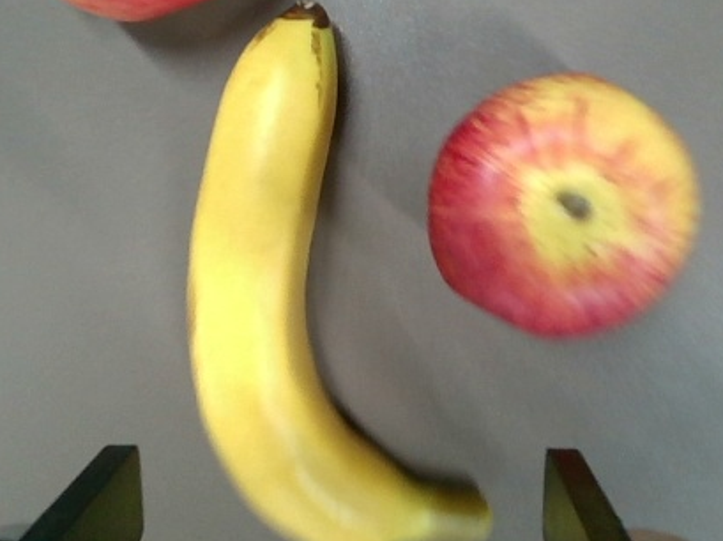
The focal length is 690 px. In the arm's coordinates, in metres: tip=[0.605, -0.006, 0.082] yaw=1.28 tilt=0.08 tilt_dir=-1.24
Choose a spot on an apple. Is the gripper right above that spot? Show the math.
Apple: pixel (564, 202)
Spot straight below the gripper: (373, 363)
Gap right in the image ≈ 0.056 m
Gap up in the image ≈ 0.066 m
Image right, in the arm's axes = (cos(yaw), sin(yaw)) = (cos(1.28), sin(1.28)) = (0.287, 0.958)
Image up, in the arm's axes = (-sin(yaw), cos(yaw)) = (-0.958, 0.287)
Move = gap right × image right + gap up × image up = 0.056 × (0.287, 0.958) + 0.066 × (-0.958, 0.287) = (-0.047, 0.073) m
New position = tip + move = (0.605, -0.006) + (-0.047, 0.073) = (0.558, 0.067) m
Length of the move = √((-0.047)² + 0.073²) = 0.087 m
Lined up (within 0.02 m)? 0.087 ≥ 0.02, so no
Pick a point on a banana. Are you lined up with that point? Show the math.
Banana: pixel (271, 326)
Spot straight below the gripper: (373, 363)
Gap right in the image ≈ -0.029 m
Gap up in the image ≈ 0.024 m
Image right, in the arm's axes = (cos(yaw), sin(yaw)) = (cos(1.28), sin(1.28)) = (0.287, 0.958)
Image up, in the arm's axes = (-sin(yaw), cos(yaw)) = (-0.958, 0.287)
Move = gap right × image right + gap up × image up = -0.029 × (0.287, 0.958) + 0.024 × (-0.958, 0.287) = (-0.031, -0.021) m
New position = tip + move = (0.605, -0.006) + (-0.031, -0.021) = (0.574, -0.027) m
Length of the move = √((-0.031)² + (-0.021)²) = 0.037 m
Lined up (within 0.02 m)? 0.037 ≥ 0.02, so no
